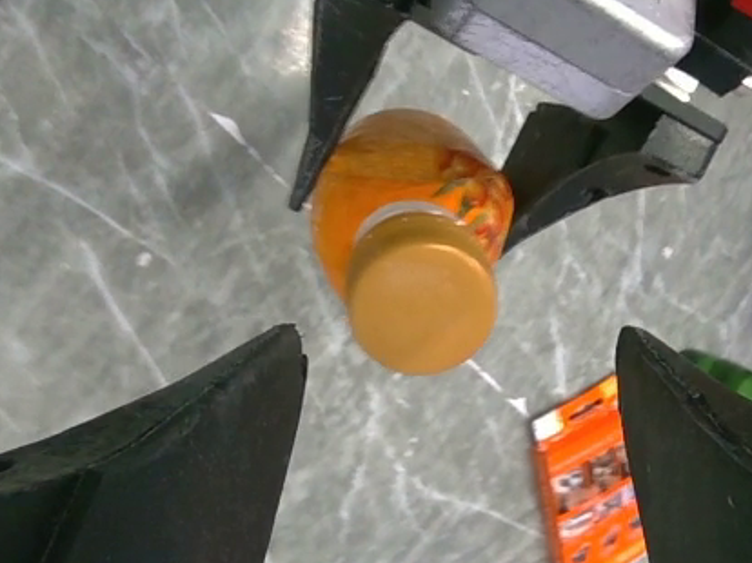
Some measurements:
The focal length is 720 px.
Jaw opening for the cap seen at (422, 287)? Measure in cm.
3.9 centimetres
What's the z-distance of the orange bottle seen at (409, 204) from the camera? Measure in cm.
20.3 centimetres
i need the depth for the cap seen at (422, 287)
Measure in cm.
18.2 centimetres
